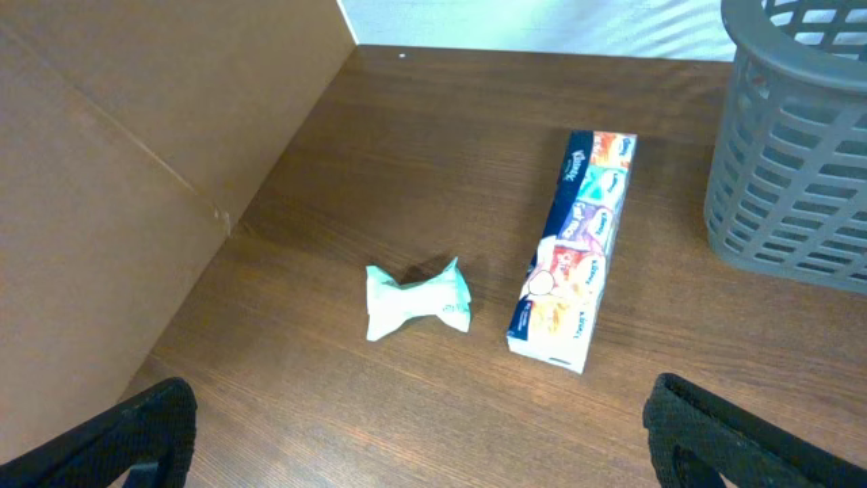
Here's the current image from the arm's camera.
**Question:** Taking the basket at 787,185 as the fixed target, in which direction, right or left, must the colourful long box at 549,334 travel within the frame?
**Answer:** right

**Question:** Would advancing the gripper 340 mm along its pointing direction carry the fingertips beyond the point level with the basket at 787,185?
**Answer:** yes

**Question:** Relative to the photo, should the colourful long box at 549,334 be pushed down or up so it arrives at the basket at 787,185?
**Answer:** up

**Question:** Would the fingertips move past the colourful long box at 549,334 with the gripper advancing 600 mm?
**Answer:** yes

